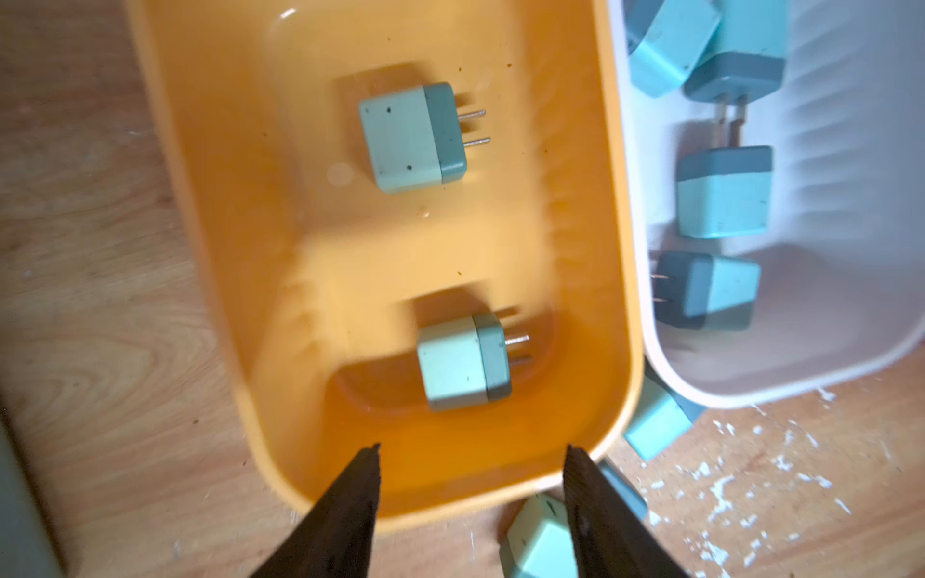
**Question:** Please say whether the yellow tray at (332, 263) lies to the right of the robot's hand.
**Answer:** nope

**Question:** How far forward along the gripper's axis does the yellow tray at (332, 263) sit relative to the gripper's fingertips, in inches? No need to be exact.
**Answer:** 4 inches

